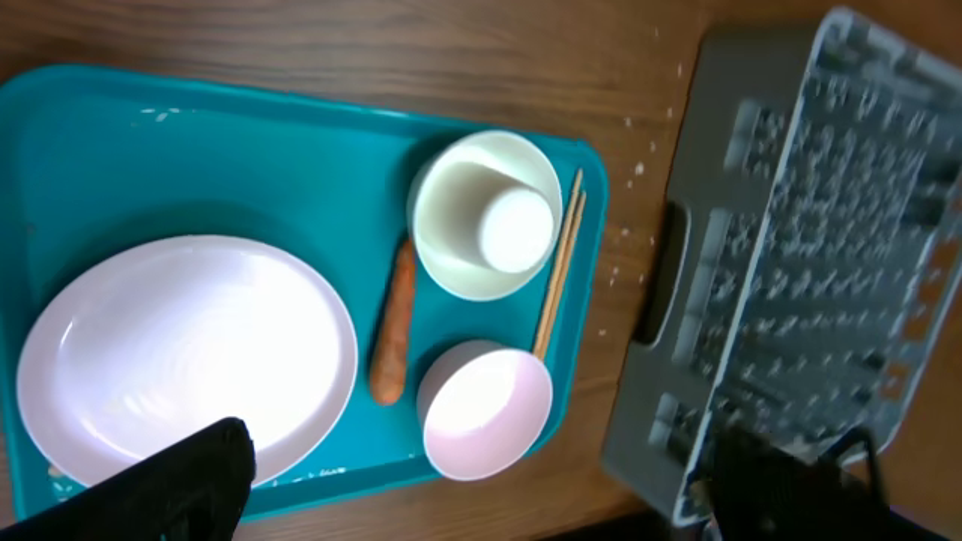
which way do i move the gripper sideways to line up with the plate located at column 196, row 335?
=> left
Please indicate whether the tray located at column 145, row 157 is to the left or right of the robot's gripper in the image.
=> left
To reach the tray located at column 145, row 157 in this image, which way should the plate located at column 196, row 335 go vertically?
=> up
